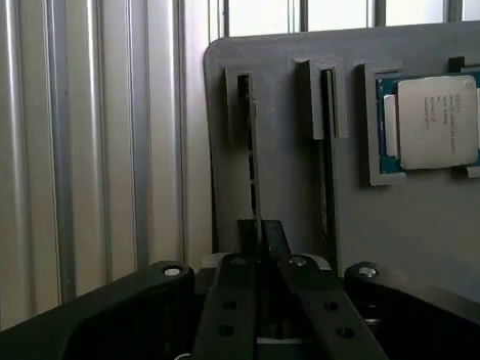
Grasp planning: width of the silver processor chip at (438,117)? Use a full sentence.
Side to side, the width of the silver processor chip at (438,117) is about 3.9 centimetres.

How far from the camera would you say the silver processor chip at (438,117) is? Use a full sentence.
Relative to the camera, the silver processor chip at (438,117) sits at a depth of 18.6 centimetres.

